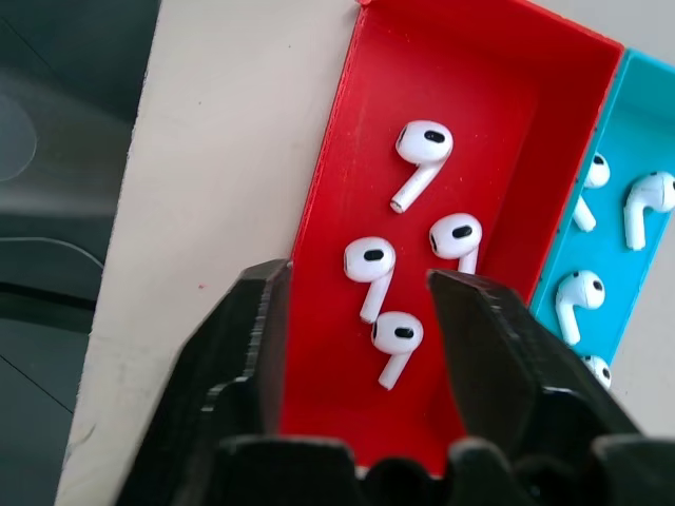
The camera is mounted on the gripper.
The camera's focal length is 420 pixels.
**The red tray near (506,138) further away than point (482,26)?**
yes

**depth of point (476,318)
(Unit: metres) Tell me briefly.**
Point (476,318) appears at a camera distance of 0.078 m.

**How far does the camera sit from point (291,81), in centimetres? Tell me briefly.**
In camera coordinates, point (291,81) has a depth of 13.9 cm.

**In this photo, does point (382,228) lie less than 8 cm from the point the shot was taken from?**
no

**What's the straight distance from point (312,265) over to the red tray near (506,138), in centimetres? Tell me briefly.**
A string stretched from point (312,265) to the red tray near (506,138) would measure 8.4 cm.

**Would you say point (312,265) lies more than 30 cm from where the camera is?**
no

